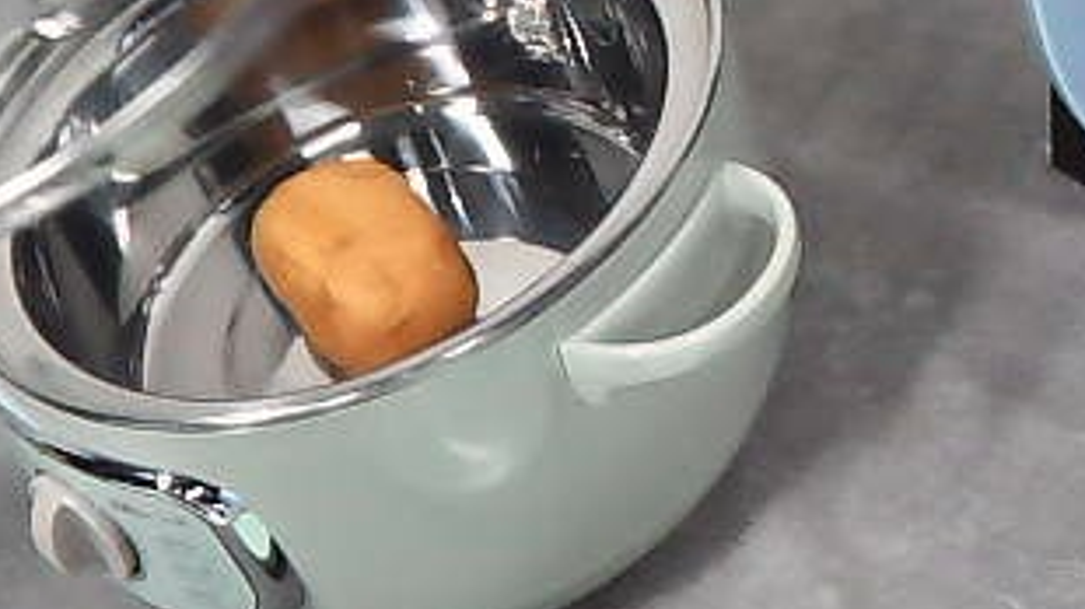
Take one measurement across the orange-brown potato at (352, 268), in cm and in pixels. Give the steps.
Physical size: about 5.5 cm
Edges: (290, 310), (435, 213)
Size in the image = sqrt((435 - 290)^2 + (310 - 213)^2) = 174 px
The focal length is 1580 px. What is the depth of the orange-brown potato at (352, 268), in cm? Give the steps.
Distance from the camera = focal length * physical size / size in the image = 1580 * 5.5 / 174 = 49.9 cm
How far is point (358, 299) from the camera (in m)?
0.465
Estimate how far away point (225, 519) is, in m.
0.417
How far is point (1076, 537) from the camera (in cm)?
45.6
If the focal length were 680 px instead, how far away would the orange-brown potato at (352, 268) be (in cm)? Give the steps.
Distance from the camera = focal length * physical size / size in the image = 680 * 5.5 / 174 = 21.5 cm
